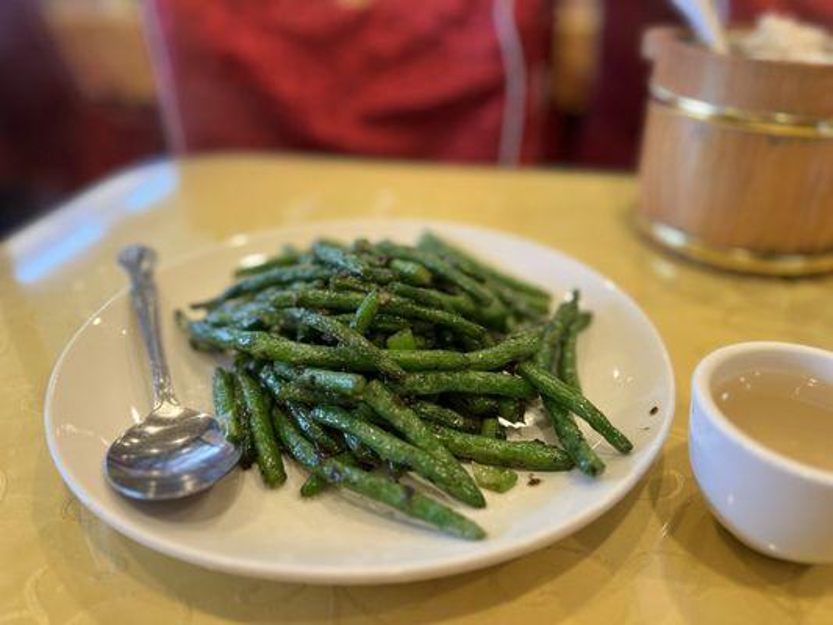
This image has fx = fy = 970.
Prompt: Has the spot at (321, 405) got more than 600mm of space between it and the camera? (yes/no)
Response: No.

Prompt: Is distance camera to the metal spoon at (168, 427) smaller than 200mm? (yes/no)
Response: No.

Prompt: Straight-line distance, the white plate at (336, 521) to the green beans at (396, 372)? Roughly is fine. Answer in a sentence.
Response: The vector from the white plate at (336, 521) to the green beans at (396, 372) has a length of 72mm.

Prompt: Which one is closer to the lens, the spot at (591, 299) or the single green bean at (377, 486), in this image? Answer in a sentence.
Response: Between the spot at (591, 299) and the single green bean at (377, 486), the lens is nearest to the single green bean at (377, 486).

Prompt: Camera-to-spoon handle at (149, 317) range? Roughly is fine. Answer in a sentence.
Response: From the viewpoint of this photo, the spoon handle at (149, 317) is 490mm away.

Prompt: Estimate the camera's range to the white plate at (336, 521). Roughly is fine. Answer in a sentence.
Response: Seen from the camera, the white plate at (336, 521) lies at a depth of 388mm.

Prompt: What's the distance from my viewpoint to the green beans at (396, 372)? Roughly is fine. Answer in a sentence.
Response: Seen from the camera, the green beans at (396, 372) lie at a depth of 425mm.

